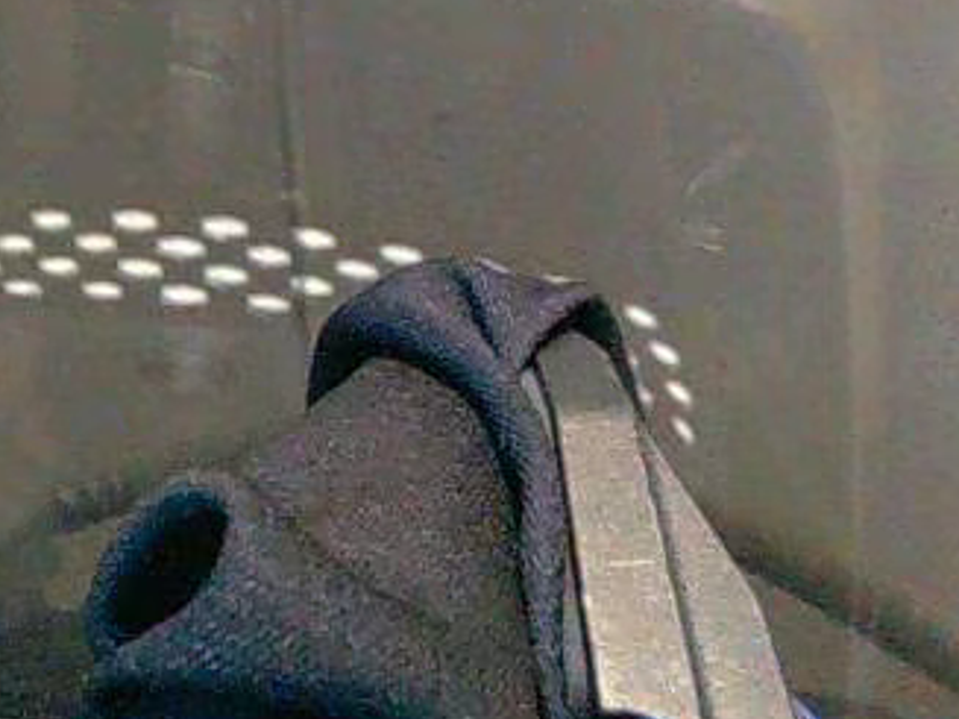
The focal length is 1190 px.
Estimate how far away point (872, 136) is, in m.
0.295
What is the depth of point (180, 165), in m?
0.338
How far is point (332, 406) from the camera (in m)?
0.089
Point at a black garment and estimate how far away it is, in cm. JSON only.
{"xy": [362, 582], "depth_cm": 7.0}
